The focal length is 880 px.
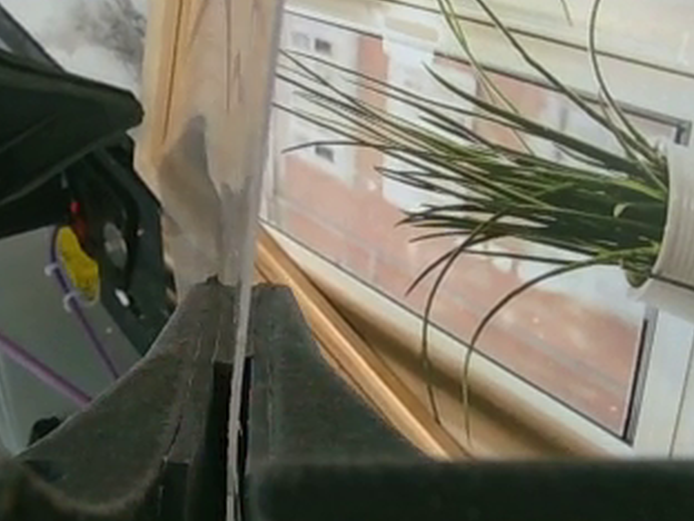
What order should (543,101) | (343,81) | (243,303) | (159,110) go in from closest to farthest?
1. (243,303)
2. (543,101)
3. (343,81)
4. (159,110)

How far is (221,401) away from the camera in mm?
92

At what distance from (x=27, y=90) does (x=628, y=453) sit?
0.918ft

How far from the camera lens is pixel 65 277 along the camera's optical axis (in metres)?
0.654

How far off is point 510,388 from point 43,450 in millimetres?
236

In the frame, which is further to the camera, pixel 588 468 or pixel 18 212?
pixel 18 212

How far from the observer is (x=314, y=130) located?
0.342 m

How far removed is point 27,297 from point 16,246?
0.047 metres

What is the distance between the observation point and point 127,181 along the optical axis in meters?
0.522

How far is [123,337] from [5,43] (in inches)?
9.48

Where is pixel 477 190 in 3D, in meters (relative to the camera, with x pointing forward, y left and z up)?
(0.283, -0.041, 0.023)

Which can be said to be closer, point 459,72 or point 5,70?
point 459,72

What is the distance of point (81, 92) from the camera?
1.280 feet

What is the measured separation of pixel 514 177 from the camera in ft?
0.883

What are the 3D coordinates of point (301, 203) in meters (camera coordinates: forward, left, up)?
(0.365, 0.019, 0.024)

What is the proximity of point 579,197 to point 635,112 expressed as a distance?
0.032m

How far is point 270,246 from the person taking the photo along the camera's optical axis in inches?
15.31

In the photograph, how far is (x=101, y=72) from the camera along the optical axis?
50.2cm

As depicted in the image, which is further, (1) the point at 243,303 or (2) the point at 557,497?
(1) the point at 243,303

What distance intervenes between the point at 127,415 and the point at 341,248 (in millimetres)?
266

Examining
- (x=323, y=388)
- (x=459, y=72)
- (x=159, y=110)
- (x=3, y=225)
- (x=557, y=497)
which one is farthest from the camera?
(x=3, y=225)

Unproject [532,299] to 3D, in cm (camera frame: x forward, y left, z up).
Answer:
(27.9, -5.7, -1.2)

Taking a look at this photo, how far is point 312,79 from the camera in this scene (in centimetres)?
33.4
